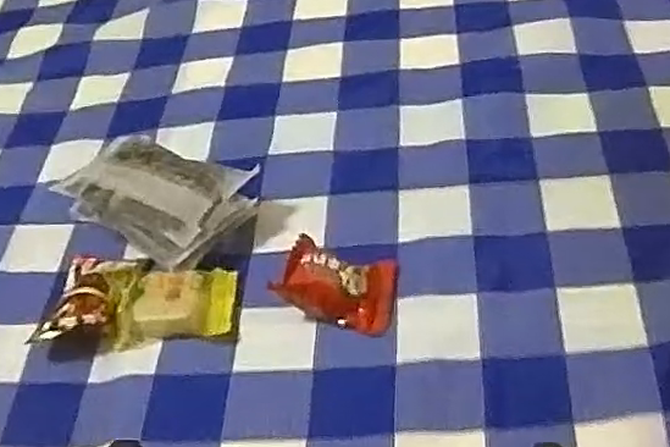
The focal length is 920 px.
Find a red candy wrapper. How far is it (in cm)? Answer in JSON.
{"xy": [341, 292], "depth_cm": 30.8}
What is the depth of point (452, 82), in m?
0.409
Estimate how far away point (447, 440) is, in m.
0.276
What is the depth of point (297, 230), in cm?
35.5
